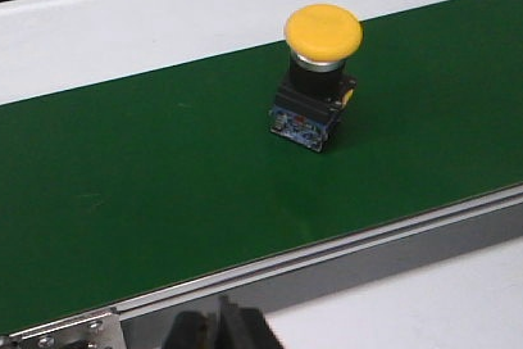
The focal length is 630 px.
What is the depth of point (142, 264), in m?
0.32
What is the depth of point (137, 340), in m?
0.35
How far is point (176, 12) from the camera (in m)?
0.53
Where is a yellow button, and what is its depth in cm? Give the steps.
Position in the image: (323, 31)
Edge pixels: (285, 32), (362, 32)
Size in pixels = 362 - 285 = 77 px
Real size: about 3.6 cm
Distance = focal length * real size / size in pixels = 630 * 3.6 / 77 = 29.5 cm
